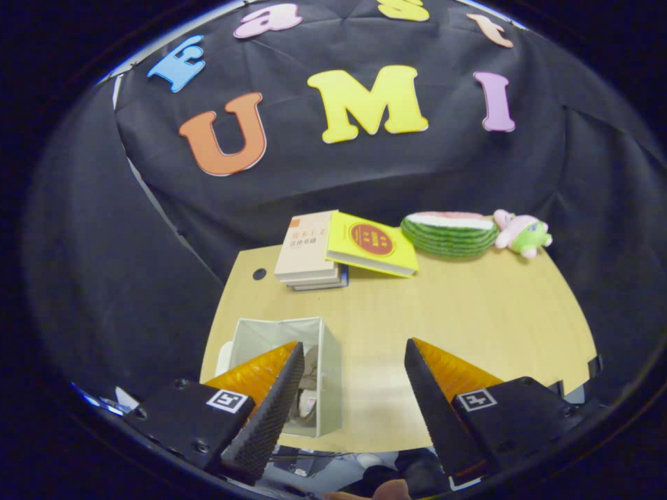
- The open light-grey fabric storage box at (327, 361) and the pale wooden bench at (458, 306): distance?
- 36.5 cm
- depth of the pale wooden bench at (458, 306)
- 50.2 cm
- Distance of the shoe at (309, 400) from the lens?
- 38.7 cm
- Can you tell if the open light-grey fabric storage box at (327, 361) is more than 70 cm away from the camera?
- No
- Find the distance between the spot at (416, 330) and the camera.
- 48.1 cm
